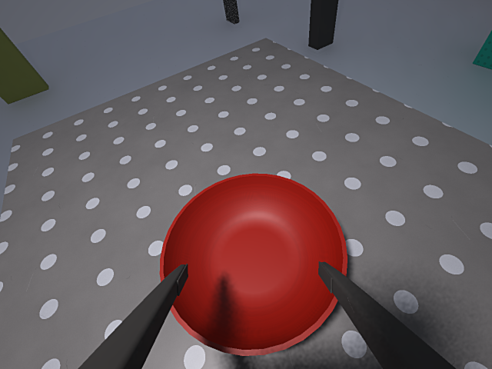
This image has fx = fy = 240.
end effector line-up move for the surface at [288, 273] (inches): 1.3 to the right / 1.0 down
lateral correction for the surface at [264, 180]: right
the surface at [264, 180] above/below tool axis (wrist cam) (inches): 2.0 up
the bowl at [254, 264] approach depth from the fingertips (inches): 2.2
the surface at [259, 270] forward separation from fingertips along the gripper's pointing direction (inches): 2.0
